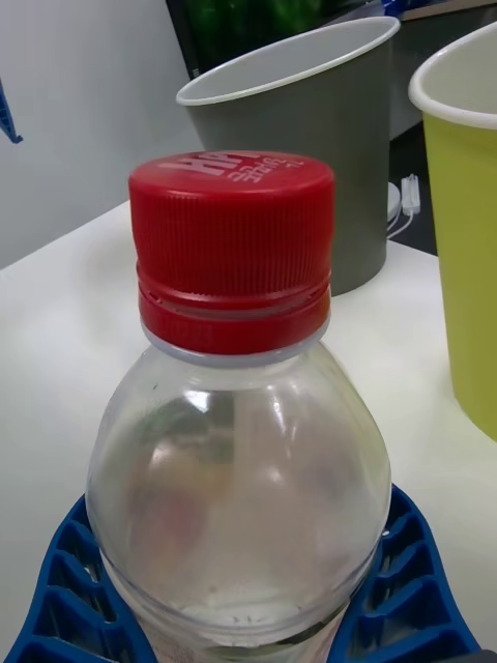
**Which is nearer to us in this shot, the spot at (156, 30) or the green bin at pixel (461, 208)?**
Closer: the green bin at pixel (461, 208)

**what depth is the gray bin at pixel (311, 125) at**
I'd say 0.33 m.

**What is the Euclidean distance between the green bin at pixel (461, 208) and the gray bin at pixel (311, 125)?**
0.18 m or so.

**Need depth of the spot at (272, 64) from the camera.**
0.46 m from the camera.

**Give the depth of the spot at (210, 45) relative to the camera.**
About 1.33 m from the camera.

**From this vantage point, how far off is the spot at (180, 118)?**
Close to 1.75 m.

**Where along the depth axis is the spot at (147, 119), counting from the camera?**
Maybe 1.67 m.

